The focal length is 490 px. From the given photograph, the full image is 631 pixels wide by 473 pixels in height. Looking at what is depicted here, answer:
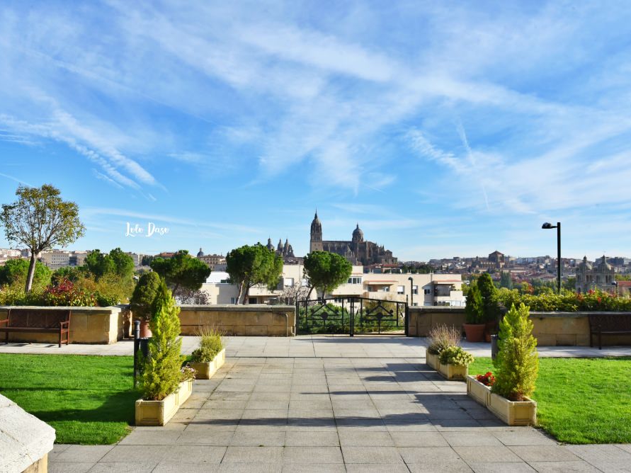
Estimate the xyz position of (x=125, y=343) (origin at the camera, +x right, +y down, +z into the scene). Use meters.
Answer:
(-5.20, 2.95, 13.33)

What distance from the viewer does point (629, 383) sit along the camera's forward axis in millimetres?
8581

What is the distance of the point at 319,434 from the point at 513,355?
2.90 metres

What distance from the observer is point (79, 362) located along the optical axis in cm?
1042

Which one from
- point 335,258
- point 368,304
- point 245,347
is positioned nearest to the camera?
point 245,347

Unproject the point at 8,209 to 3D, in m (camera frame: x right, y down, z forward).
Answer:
(-14.67, -1.29, 23.21)

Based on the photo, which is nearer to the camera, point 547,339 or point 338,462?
point 338,462

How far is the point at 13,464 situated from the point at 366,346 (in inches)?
463

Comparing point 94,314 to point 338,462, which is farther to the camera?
point 94,314

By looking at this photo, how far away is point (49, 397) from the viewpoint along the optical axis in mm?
7341

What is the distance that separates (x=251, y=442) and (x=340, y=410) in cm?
183

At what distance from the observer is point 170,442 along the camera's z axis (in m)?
5.75

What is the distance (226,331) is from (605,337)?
10936 mm

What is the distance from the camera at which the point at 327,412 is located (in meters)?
7.07

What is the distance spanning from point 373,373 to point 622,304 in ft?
29.5

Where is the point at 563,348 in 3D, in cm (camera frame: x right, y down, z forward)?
(674, 304, 1322)

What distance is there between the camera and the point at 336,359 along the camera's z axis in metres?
11.5

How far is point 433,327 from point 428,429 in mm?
9328

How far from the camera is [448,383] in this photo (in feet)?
29.6

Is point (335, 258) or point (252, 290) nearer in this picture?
point (335, 258)

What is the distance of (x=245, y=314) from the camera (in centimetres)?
1519

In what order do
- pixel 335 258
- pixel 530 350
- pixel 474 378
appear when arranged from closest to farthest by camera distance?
1. pixel 530 350
2. pixel 474 378
3. pixel 335 258

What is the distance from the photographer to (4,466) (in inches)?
86.0
